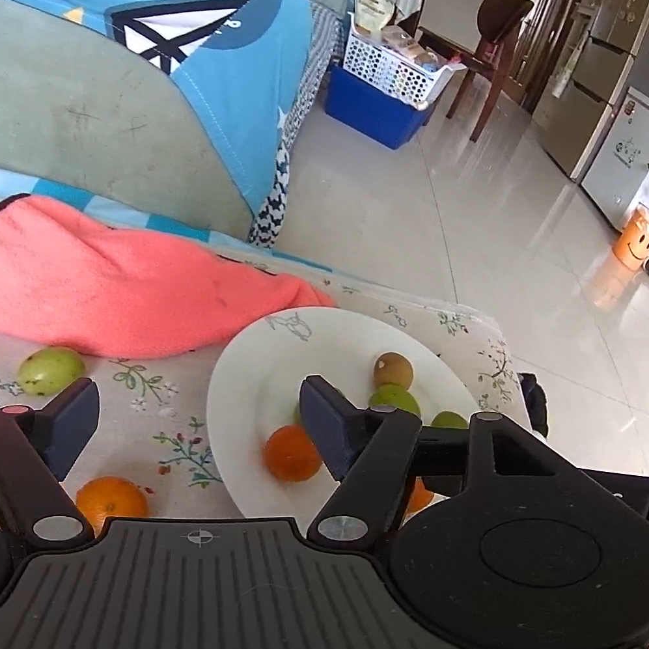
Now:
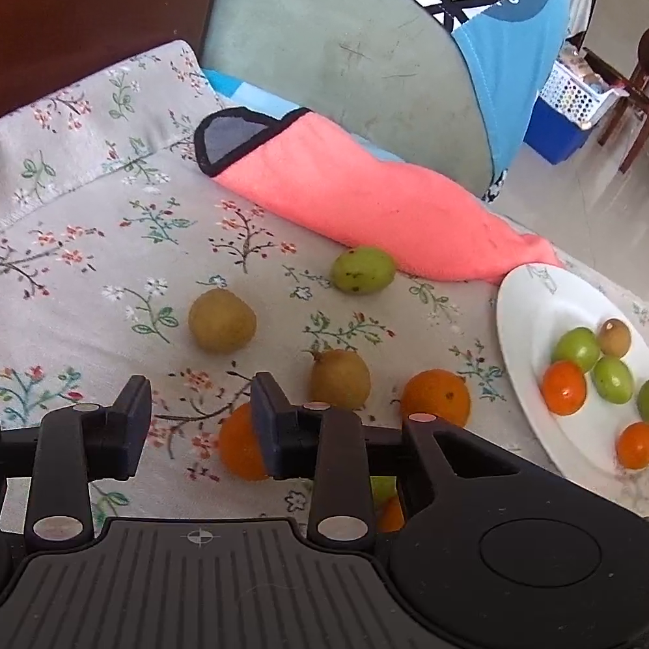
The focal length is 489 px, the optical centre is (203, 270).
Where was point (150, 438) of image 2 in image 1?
out of view
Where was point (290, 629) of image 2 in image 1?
on the gripper
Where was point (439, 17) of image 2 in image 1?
[155, 61]
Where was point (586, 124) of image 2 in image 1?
[422, 104]
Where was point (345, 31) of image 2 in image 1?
[69, 94]
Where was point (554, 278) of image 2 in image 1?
[308, 322]
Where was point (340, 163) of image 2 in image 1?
[37, 255]
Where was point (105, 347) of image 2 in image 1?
out of view
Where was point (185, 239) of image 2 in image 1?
out of view
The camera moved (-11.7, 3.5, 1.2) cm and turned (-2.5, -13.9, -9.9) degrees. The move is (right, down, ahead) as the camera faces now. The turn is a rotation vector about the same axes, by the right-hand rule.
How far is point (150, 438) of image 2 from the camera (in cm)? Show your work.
Same point in image 1: out of view, so can't triangulate
Depth ~ 18.3 cm
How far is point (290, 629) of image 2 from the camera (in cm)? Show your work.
Same point in image 1: it moves with the camera, so can't triangulate
Depth ~ 4.3 cm
